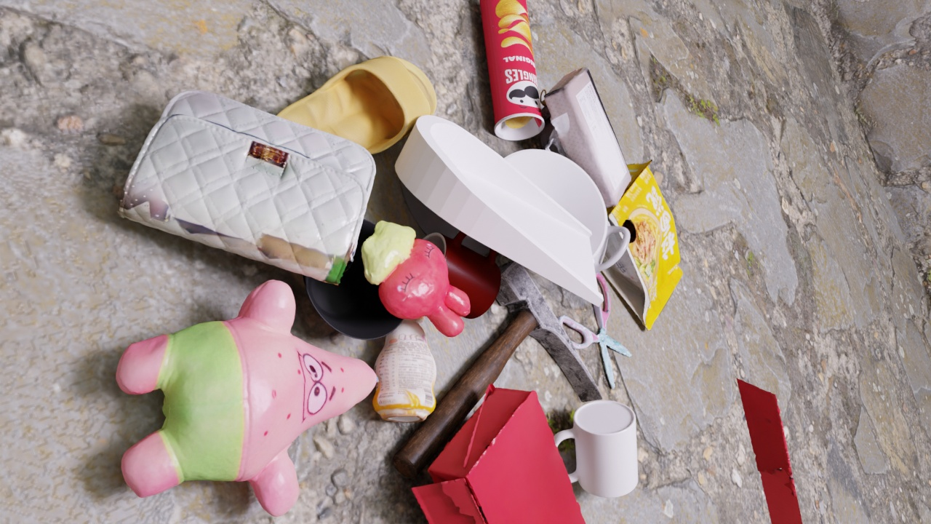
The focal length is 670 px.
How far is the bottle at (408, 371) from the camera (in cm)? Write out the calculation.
Opposite edges: (406, 320), (403, 422)
Physical span: about 10.4 cm
Span in the image = sqrt((406 - 403)^2 + (422 - 320)^2) = 102 px
Distance = focal length * physical span / span in the image = 670 * 10.4 / 102 = 68.3 cm
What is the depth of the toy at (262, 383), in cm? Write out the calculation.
Opposite edges: (115, 377), (376, 377)
Physical span: about 22.0 cm
Span in the image = 376 - 115 = 261 px
Distance = focal length * physical span / span in the image = 670 * 22.0 / 261 = 56.5 cm
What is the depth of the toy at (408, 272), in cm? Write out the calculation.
Opposite edges: (378, 222), (452, 337)
Physical span: about 13.5 cm
Span in the image = sqrt((452 - 378)^2 + (337 - 222)^2) = 137 px
Distance = focal length * physical span / span in the image = 670 * 13.5 / 137 = 66.0 cm
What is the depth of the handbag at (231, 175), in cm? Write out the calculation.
Opposite edges: (141, 146), (363, 221)
Physical span: about 20.5 cm
Span in the image = sqrt((363 - 141)^2 + (221 - 146)^2) = 234 px
Distance = focal length * physical span / span in the image = 670 * 20.5 / 234 = 58.7 cm
